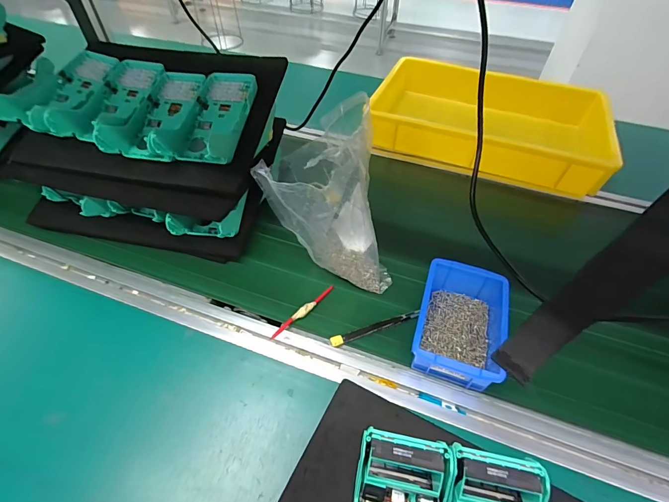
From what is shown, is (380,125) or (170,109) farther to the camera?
(380,125)

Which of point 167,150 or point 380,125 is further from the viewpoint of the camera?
point 380,125

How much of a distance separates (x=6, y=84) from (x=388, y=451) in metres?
0.838

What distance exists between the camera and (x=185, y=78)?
533 mm

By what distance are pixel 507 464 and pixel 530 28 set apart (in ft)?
6.545

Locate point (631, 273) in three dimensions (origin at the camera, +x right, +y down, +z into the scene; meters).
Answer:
(0.133, 0.010, 0.157)

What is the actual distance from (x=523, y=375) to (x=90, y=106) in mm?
616

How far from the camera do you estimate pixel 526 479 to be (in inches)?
11.08

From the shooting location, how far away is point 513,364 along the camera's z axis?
0.232 metres

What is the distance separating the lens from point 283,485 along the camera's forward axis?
33.9 cm

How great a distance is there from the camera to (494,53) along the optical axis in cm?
184.6

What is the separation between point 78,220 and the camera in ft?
1.779

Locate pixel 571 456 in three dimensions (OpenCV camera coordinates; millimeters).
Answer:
(248, 214, 367)

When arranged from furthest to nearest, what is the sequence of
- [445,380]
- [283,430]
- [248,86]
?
[248,86], [445,380], [283,430]

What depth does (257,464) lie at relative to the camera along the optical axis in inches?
13.84

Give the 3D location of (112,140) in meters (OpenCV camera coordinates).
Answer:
(-0.287, -0.142, 0.453)

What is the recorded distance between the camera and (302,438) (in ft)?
1.201

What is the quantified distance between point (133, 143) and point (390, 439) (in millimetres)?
486

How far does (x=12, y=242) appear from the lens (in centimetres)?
54.2

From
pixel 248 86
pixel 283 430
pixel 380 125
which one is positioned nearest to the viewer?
pixel 283 430

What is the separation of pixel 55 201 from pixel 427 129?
2.015 feet

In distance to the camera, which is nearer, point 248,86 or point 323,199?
point 323,199

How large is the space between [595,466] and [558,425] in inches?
1.89
